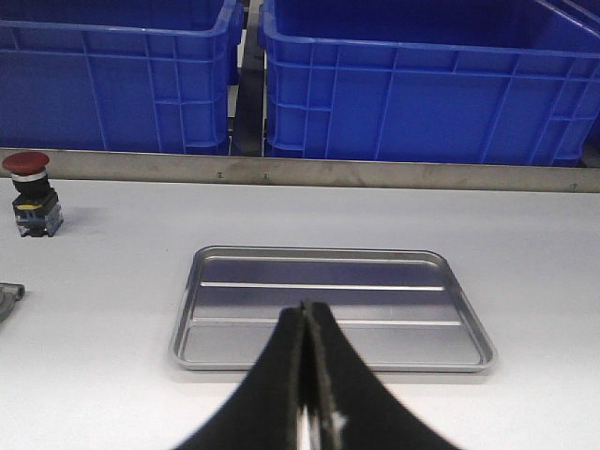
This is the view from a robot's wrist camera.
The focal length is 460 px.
- In this wrist-cam shot, is the red-capped push button @ 28,192 on the left or the right side of the fingers?
- Left
